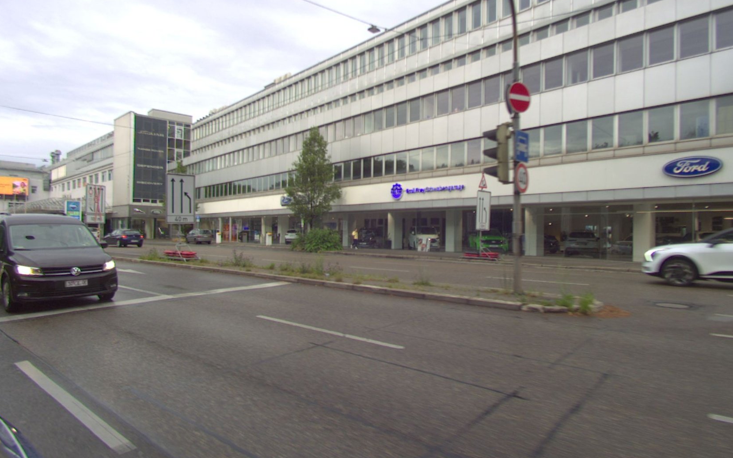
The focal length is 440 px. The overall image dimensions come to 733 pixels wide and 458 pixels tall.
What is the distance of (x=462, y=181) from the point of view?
27.5m

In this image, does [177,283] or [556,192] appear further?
[556,192]

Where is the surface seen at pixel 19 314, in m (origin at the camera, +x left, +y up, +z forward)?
(5.99, -1.44, 7.62)

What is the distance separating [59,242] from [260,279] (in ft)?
15.7

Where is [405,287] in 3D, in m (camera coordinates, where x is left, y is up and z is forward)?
(-0.86, -1.25, 9.67)

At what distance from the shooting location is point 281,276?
12284 mm

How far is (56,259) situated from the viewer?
27.0 feet

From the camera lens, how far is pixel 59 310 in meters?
7.89

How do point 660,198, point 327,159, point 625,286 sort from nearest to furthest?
point 625,286, point 660,198, point 327,159

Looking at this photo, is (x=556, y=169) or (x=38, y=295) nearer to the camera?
(x=38, y=295)

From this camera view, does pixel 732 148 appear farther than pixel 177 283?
Yes

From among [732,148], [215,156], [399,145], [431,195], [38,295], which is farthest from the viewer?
[215,156]

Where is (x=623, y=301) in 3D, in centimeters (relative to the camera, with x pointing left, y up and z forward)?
(-509, -139, 877)

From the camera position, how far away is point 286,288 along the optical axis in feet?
35.8

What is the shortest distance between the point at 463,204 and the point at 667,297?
60.7 feet

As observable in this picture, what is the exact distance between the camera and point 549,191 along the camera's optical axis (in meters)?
23.4

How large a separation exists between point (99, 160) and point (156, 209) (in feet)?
64.4

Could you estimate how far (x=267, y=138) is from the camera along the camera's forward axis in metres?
46.1

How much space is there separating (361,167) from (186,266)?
21187 mm

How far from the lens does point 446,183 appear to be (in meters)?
28.5

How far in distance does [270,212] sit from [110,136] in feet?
156

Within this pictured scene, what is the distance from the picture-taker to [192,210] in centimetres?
1865

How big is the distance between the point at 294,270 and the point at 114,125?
73.1 m
